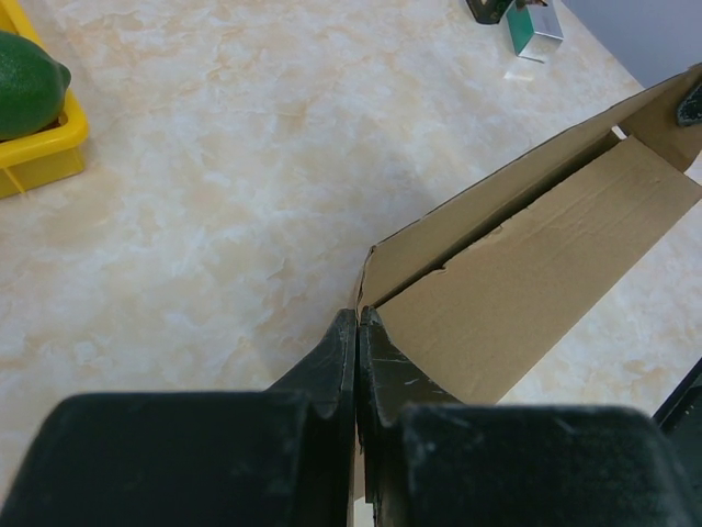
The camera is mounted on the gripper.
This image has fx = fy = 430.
3D dist the surface at x=83, y=153 to the tray near x=44, y=165 (metres)	0.049
the tray near x=44, y=165 vs the box near x=528, y=275 nearer	box
more remote of the surface at x=36, y=141 and the surface at x=370, y=145	surface at x=370, y=145
